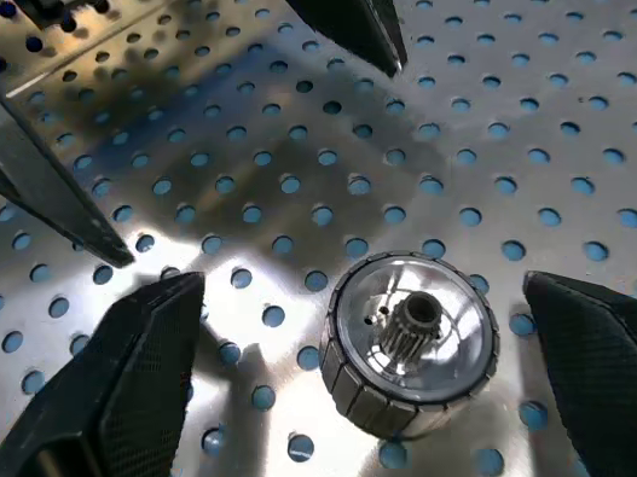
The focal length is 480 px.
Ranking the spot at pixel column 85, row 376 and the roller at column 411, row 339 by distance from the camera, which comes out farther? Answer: roller at column 411, row 339
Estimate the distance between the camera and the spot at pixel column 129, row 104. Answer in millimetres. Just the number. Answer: 166
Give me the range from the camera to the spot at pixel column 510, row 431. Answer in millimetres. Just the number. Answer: 104
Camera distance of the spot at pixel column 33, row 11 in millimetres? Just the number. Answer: 117
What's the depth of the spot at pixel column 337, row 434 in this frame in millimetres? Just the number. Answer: 105
